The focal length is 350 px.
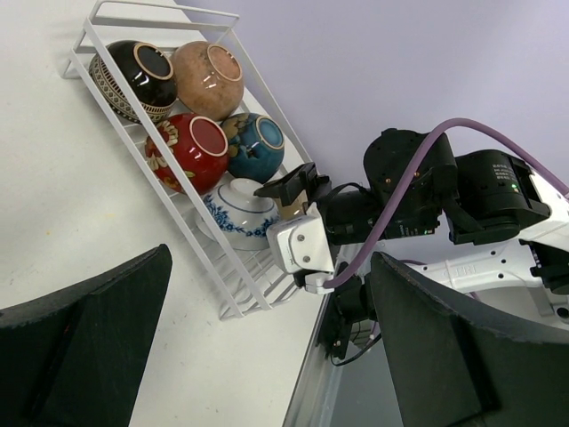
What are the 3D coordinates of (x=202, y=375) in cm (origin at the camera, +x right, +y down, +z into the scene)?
(-10.3, 20.4, 44.0)

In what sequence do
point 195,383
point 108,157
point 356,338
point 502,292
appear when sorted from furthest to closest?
point 502,292, point 356,338, point 108,157, point 195,383

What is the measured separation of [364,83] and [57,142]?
1.789ft

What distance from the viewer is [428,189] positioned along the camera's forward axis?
0.954 ft

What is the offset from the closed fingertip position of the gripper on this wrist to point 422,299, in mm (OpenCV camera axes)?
(44, 5, -56)

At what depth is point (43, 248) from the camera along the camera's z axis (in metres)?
0.366

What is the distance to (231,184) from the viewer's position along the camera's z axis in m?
0.441

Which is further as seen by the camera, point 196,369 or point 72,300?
point 196,369

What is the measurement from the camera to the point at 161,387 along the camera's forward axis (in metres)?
0.399

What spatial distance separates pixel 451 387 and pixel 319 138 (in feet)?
2.494

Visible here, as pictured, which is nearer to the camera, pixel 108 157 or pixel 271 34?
pixel 108 157

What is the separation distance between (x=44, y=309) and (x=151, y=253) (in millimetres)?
54

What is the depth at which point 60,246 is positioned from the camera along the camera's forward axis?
0.379 meters

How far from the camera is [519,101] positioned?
621 millimetres

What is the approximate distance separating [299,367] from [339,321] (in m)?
0.134

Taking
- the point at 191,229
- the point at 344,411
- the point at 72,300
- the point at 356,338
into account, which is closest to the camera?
the point at 72,300

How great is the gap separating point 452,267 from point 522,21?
40.7 cm

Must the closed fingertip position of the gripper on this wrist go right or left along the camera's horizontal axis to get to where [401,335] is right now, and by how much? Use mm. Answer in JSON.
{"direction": "right", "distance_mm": 43}

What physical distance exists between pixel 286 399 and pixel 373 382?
0.790 feet

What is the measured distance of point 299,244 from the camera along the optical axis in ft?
0.969

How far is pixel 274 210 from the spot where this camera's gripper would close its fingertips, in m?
0.305

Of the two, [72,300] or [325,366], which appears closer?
[72,300]

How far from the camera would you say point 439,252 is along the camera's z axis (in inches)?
35.32

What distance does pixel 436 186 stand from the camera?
0.948 ft

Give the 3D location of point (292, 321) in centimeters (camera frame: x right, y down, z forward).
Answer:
(1.7, 17.9, 59.0)

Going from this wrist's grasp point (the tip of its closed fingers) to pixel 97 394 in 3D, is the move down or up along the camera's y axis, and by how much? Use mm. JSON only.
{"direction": "down", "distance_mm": 30}

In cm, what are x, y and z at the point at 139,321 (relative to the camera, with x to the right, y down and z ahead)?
(-4.9, 3.6, 11.8)
